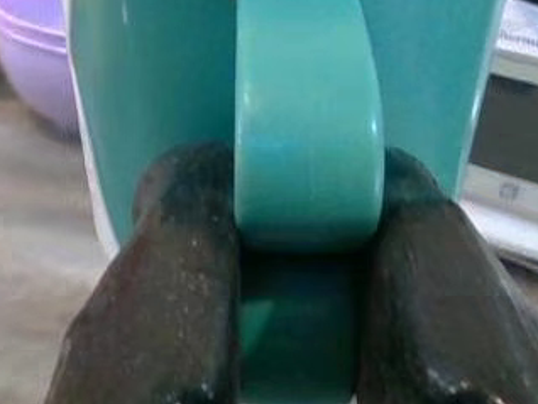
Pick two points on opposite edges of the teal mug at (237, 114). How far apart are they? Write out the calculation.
Physical span ≈ 7.0 cm
Opposite edges: (79, 108), (473, 123)
Span in the image = sqrt((473 - 79)^2 + (123 - 108)^2) = 394 px
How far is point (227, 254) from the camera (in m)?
0.069
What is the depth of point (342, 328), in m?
0.076
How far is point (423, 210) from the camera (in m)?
0.074
